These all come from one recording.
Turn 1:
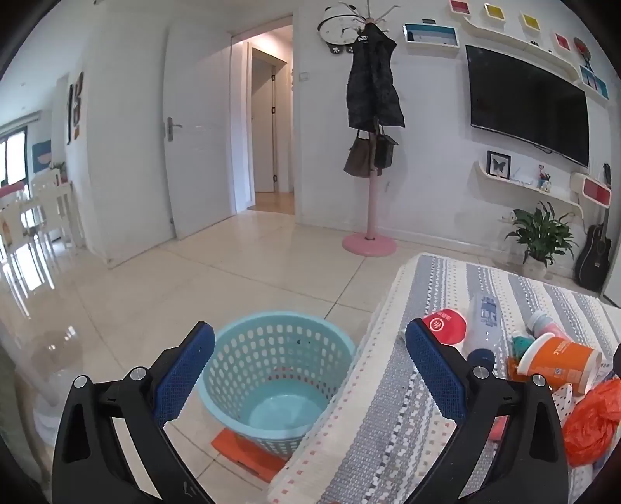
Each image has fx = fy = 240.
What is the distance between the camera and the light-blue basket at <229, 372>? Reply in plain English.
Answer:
From where the picture was taken, the light-blue basket at <229, 372> is about 420 mm away.
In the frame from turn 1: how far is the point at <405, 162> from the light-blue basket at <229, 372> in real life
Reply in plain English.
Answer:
Between the light-blue basket at <229, 372> and the point at <405, 162>, the distance is 1626 mm.
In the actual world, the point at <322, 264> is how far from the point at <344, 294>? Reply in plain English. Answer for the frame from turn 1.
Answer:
The point at <322, 264> and the point at <344, 294> are 324 mm apart.
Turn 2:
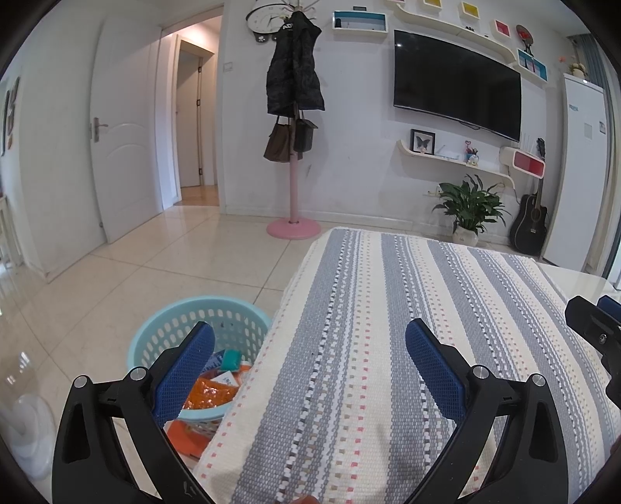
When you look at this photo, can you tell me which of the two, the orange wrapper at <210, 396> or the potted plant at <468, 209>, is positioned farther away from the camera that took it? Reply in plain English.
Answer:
Of the orange wrapper at <210, 396> and the potted plant at <468, 209>, the camera is farther from the potted plant.
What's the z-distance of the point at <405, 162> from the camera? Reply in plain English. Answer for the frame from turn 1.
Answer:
In camera coordinates, the point at <405, 162> has a depth of 1497 mm.
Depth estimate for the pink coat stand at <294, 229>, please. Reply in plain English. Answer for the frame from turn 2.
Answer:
Measured from the camera, the pink coat stand at <294, 229> is 1604 mm away.
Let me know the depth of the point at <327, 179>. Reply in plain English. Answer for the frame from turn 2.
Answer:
Looking through the camera, the point at <327, 179> is about 1699 mm away.
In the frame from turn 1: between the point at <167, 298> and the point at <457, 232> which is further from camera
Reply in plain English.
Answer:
Depth comparison of the point at <167, 298> and the point at <457, 232>: the farther is the point at <457, 232>.
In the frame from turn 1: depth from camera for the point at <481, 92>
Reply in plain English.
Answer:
The distance between the camera and the point at <481, 92> comes out to 967 mm.
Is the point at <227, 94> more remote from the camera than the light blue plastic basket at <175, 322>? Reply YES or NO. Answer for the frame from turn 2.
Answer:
YES.
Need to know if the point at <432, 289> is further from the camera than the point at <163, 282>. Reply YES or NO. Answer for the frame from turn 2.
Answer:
NO.
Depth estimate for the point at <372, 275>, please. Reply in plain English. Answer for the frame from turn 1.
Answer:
From the lens, the point at <372, 275> is about 1268 mm away.
